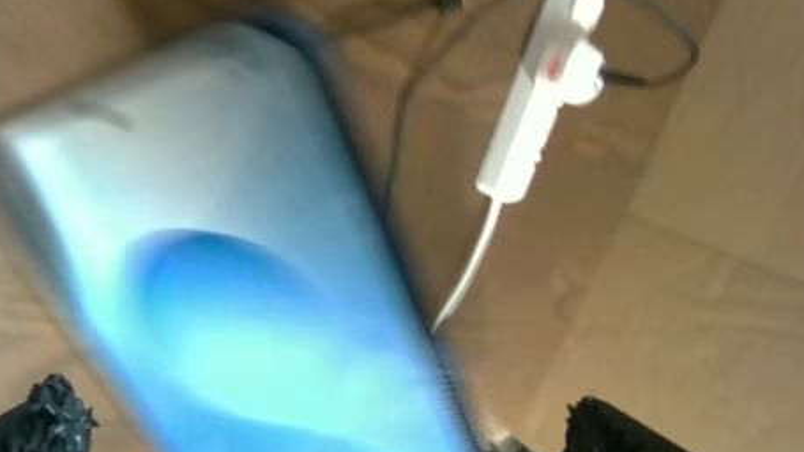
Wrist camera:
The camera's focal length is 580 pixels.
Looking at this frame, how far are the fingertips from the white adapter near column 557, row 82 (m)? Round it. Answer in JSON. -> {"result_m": 0.44}
